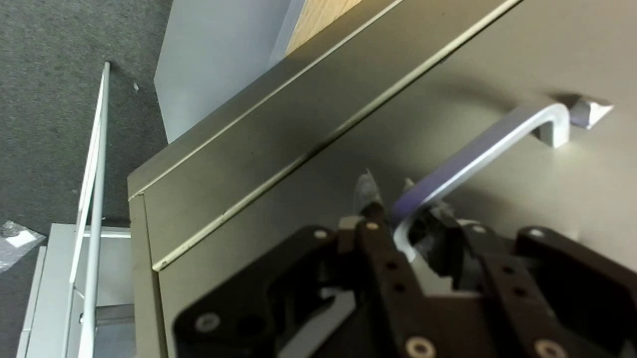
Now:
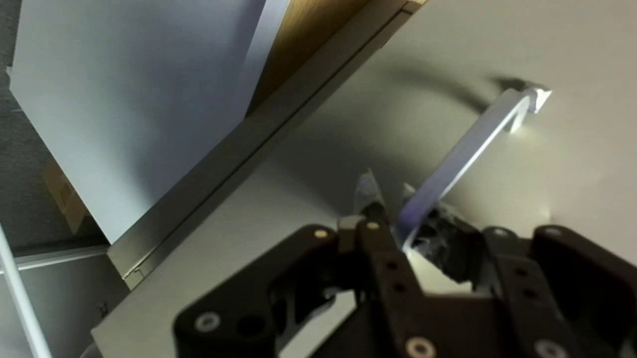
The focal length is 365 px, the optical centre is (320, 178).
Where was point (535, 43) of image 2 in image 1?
out of view
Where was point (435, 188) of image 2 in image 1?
moved
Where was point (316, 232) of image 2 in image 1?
on the gripper
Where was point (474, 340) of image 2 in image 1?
on the gripper
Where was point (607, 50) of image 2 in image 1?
out of view
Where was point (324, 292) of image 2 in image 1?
on the gripper
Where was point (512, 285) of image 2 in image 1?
on the gripper
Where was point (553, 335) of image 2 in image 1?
on the gripper
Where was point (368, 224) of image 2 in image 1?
on the gripper
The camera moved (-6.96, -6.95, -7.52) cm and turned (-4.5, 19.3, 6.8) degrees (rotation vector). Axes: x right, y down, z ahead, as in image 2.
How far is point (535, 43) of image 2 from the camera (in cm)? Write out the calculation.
Same point in image 1: out of view, so can't triangulate
Depth: about 22.6 cm
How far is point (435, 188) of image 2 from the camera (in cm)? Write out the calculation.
Same point in image 1: it moved, so can't triangulate
Depth: about 14.8 cm
